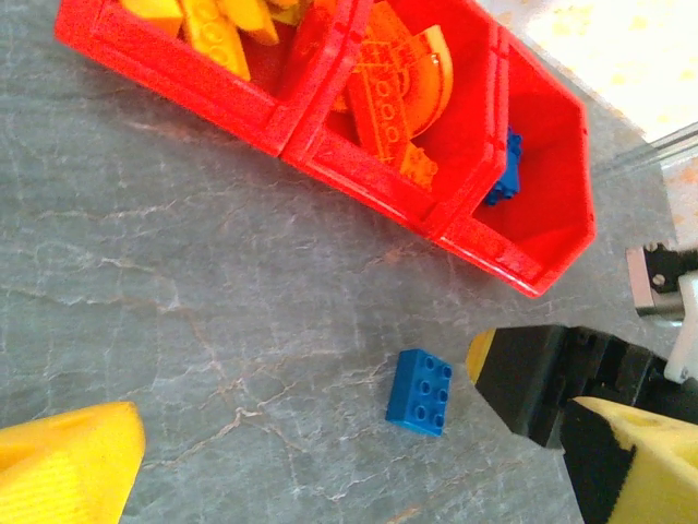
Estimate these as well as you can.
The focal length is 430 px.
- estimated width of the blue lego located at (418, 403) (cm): 3.7
